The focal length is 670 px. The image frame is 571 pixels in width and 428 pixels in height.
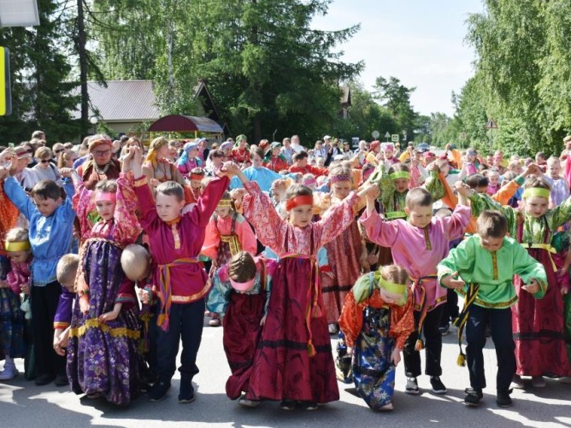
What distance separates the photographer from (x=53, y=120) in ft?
86.8

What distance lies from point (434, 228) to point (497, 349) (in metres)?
1.04

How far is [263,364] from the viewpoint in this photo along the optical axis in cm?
480

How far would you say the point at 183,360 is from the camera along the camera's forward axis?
201 inches

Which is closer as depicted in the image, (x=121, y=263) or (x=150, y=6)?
(x=121, y=263)

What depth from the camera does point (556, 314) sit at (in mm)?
5319

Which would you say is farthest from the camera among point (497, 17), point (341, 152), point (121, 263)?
point (497, 17)

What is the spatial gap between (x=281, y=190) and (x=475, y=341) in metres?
3.27

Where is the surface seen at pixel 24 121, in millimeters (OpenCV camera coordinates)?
(-9729, -3442, 25388)

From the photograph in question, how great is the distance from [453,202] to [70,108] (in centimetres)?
2325

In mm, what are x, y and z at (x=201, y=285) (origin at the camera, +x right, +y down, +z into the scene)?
(-632, 540, 5080)

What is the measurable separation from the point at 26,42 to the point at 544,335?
2469 cm

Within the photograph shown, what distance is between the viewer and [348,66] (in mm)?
41775

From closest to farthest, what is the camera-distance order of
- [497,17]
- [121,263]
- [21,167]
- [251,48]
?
[121,263]
[21,167]
[497,17]
[251,48]

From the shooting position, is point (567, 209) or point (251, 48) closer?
point (567, 209)

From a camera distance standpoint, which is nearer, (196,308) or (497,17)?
(196,308)

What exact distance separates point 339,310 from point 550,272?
218 centimetres

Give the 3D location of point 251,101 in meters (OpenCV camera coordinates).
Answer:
(-1.98, -6.63, 39.61)

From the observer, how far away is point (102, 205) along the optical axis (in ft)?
16.6

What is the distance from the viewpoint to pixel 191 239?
5012mm

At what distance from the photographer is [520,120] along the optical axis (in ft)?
94.9

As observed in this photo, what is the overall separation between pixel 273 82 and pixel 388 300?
36.7 meters

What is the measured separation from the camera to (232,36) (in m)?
39.2
